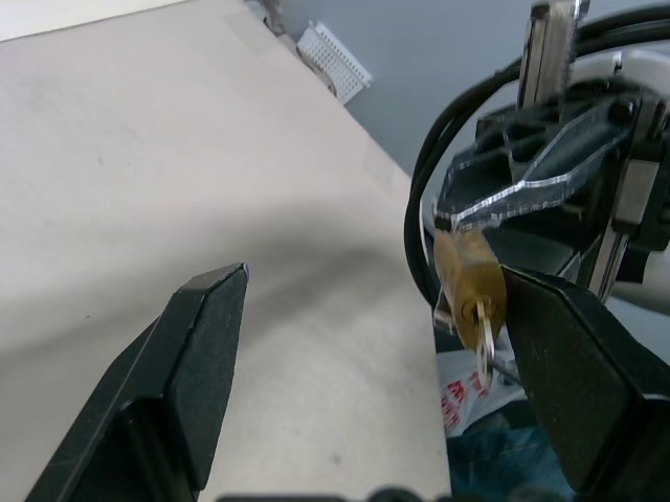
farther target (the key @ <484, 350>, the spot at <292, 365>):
spot at <292, 365>
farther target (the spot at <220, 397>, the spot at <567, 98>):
spot at <567, 98>
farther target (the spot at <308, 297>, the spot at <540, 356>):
spot at <308, 297>
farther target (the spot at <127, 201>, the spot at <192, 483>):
spot at <127, 201>
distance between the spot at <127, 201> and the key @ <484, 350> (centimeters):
21.1
